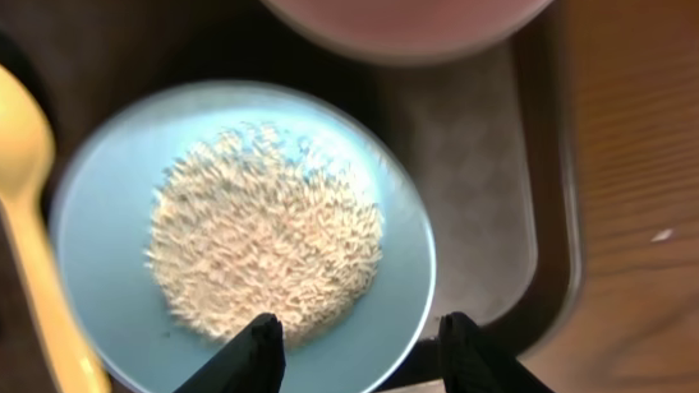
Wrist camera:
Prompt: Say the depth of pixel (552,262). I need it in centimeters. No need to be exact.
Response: 17 cm

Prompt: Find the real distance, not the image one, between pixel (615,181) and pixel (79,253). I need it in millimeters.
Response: 204 mm

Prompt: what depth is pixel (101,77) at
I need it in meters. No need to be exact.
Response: 0.16 m

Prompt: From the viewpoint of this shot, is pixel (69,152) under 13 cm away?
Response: no

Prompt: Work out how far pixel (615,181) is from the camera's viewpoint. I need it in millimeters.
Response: 172 mm

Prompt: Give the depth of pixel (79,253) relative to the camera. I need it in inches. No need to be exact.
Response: 5 in

